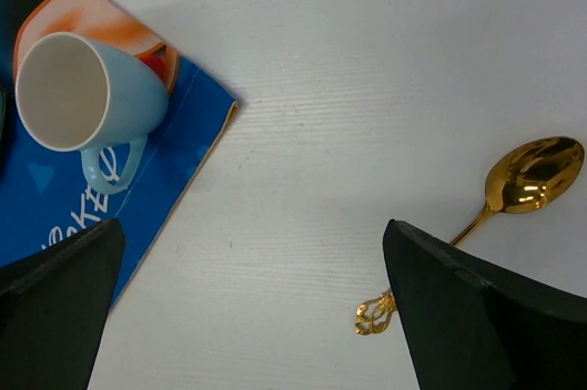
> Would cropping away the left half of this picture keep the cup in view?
no
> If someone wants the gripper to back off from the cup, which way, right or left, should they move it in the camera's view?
right
